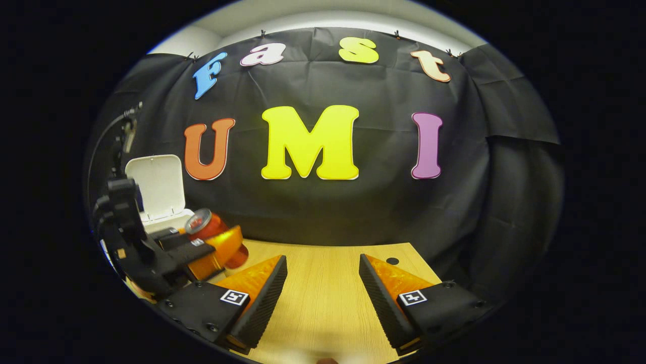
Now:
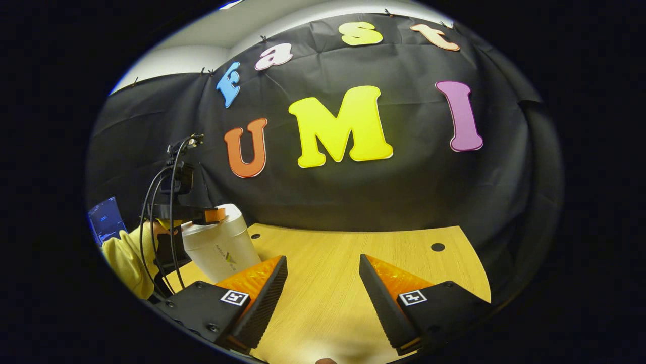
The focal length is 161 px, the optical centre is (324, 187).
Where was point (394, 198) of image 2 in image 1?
[352, 217]
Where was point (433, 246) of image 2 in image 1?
[388, 260]
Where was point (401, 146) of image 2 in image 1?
[366, 169]
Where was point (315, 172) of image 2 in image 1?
[277, 185]
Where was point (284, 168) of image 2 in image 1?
[244, 176]
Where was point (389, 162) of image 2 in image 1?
[353, 183]
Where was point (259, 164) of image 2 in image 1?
[218, 167]
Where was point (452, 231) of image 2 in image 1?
[404, 248]
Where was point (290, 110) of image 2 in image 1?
[264, 116]
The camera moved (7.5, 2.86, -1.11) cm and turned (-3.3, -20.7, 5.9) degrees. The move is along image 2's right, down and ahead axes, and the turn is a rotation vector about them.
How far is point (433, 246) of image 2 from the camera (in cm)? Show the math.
Same point in image 1: (388, 260)
Lens distortion: too large to triangulate
Estimated depth: about 45.9 cm
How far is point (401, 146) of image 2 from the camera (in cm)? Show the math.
Same point in image 1: (366, 169)
Lens distortion: too large to triangulate
Estimated depth: about 50.2 cm
